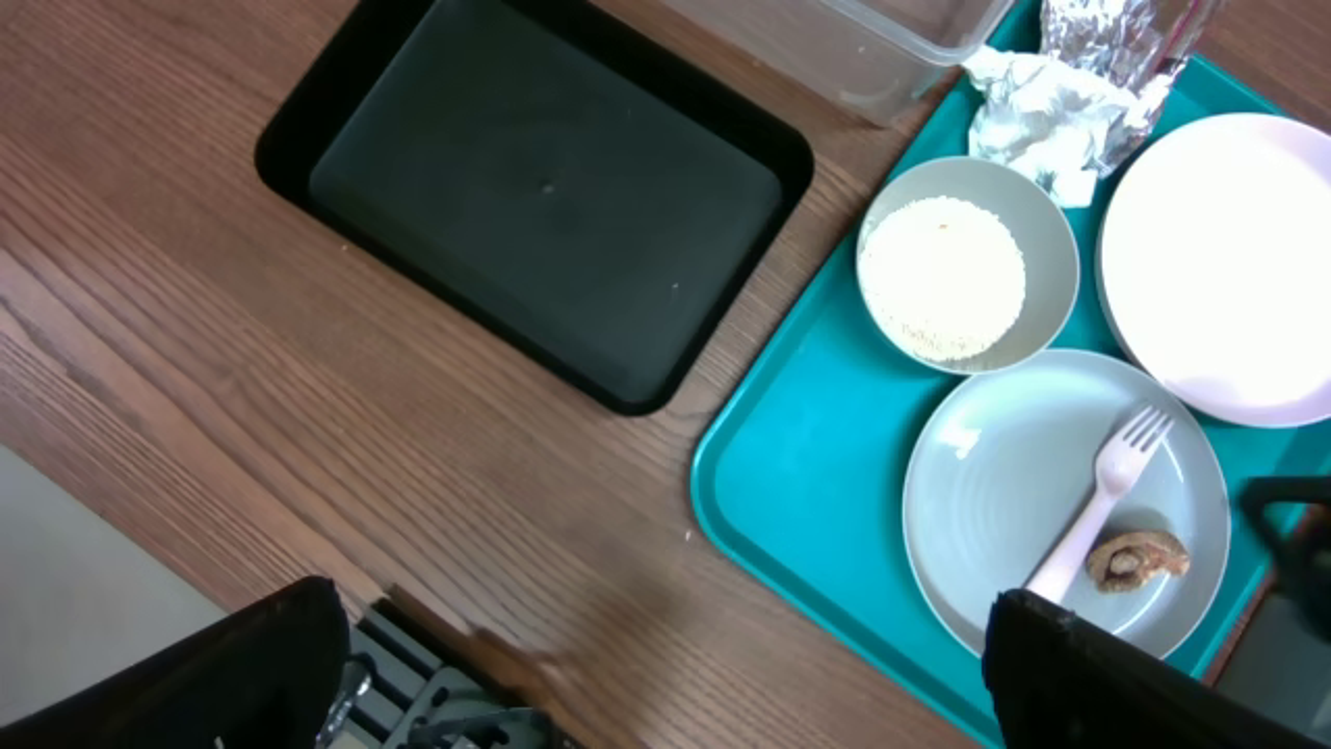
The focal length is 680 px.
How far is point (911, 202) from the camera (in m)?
0.395
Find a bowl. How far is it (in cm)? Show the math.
Location: (963, 177)
Edge pixels: (968, 157), (968, 373)
Size in pixels = 373 − 157 = 216 px
Real size ≈ 12.0 cm
Depth = focal length × real size / size in pixels = 680 × 12.0 / 216 = 37.8 cm
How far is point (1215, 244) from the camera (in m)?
0.407
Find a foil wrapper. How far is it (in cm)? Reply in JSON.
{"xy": [1074, 96], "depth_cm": 37.3}
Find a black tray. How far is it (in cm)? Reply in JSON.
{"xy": [514, 148], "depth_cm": 41.0}
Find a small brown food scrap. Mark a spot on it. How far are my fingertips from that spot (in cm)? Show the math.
Where the fingertips would meet: at (660, 615), depth ≈ 9.5 cm
Small brown food scrap: at (1138, 554), depth ≈ 37.4 cm
Forward = object depth − fingertip depth = 37.4 − 9.5 = 27.9 cm
Right of the fingertips ≈ 26.4 cm
Down from the fingertips ≈ 6.6 cm
Distance = √(forward² + right² + down²) = √(27.9² + 26.4² + 6.6²) = 39.0 cm
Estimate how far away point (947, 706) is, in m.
0.375
